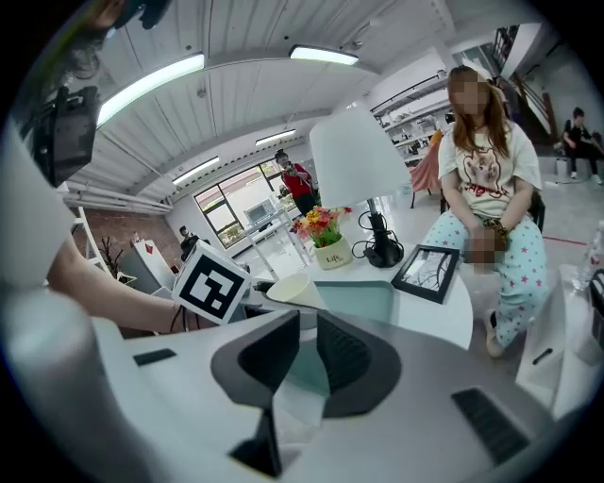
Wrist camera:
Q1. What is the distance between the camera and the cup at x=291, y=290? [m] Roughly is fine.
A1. Roughly 0.22 meters

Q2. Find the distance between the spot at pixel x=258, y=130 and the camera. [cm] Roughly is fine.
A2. Roughly 269 centimeters

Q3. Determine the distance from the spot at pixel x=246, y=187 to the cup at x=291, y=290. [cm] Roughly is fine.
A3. Roughly 447 centimeters

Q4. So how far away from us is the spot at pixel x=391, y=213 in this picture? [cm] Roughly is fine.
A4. Roughly 204 centimeters

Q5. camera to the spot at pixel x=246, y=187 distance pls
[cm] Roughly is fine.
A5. Roughly 398 centimeters

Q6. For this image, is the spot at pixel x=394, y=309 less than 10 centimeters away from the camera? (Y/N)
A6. N

